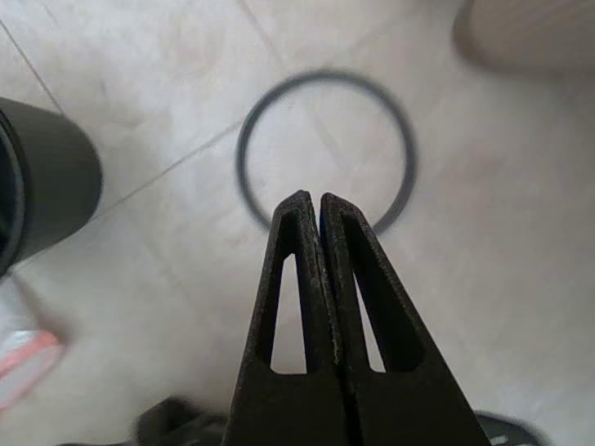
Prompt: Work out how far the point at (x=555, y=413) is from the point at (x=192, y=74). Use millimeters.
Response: 745 mm

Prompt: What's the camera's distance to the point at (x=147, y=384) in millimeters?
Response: 809 mm

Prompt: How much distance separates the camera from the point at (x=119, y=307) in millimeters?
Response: 793 mm

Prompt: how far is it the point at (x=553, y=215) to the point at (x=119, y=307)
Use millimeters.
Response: 658 mm

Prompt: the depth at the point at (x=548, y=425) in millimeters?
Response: 818 mm

